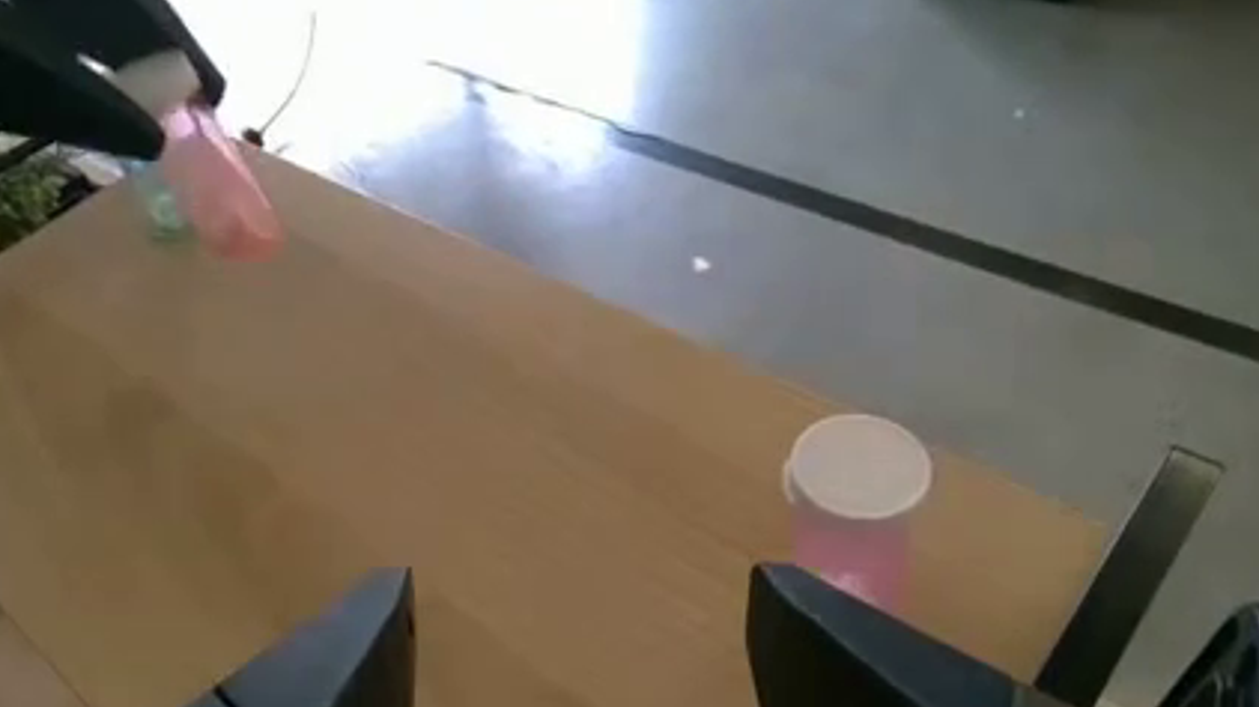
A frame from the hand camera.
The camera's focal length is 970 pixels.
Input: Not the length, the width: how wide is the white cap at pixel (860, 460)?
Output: 1.0 in
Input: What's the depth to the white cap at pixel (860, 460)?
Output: Maybe 7.4 in.
